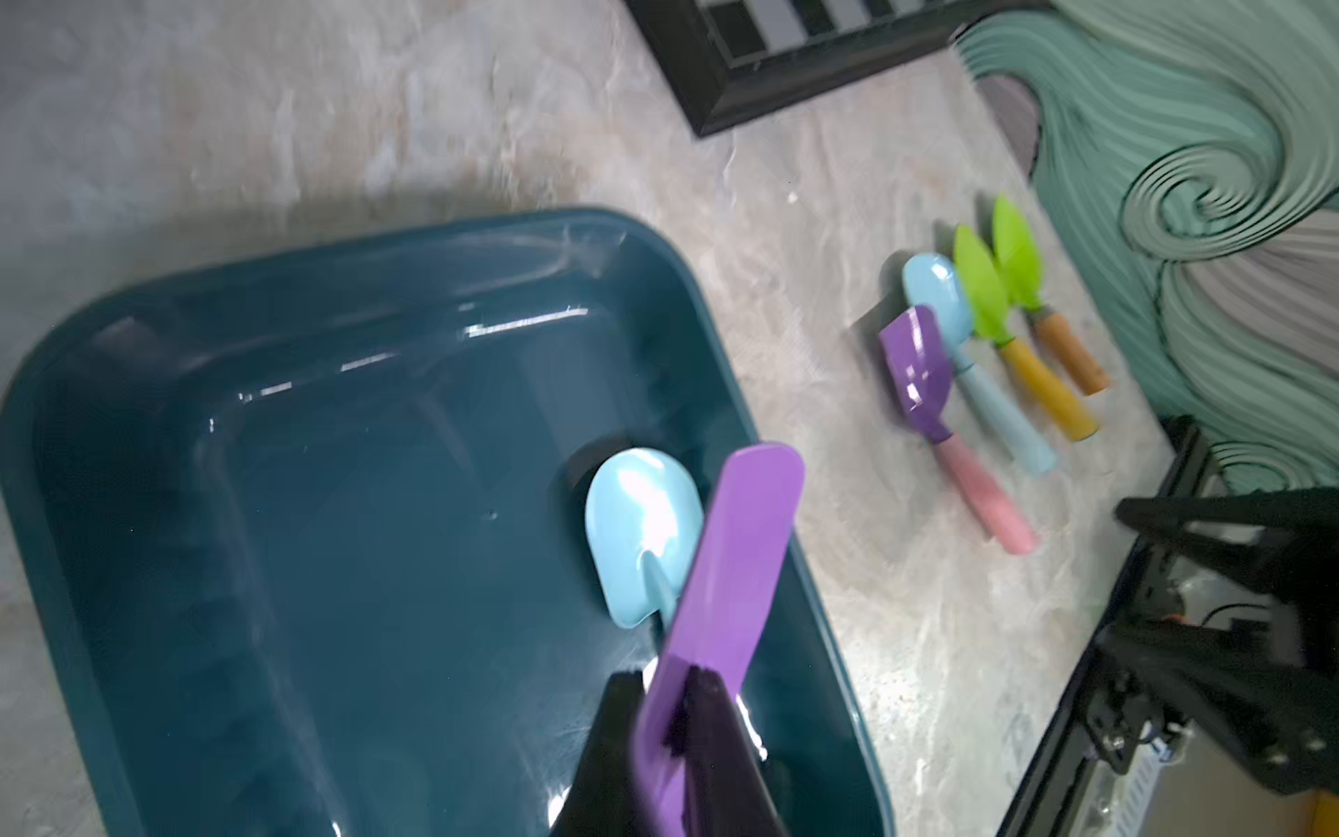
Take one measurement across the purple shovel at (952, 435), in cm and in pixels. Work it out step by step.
Actual size ≈ 19.1 cm
Edges: (898, 317), (1006, 551)
Size in pixels = √((1006 − 898)² + (551 − 317)²) = 258 px
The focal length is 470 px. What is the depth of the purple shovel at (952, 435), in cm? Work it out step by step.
Distance from the camera = focal length × actual size ÷ size in pixels = 470 × 19.1 ÷ 258 = 34.8 cm
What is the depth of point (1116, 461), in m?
0.475
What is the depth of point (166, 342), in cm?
16.8
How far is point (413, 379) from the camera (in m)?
0.232
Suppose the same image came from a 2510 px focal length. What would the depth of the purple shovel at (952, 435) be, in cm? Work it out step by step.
Distance from the camera = focal length × actual size ÷ size in pixels = 2510 × 19.1 ÷ 258 = 185.8 cm
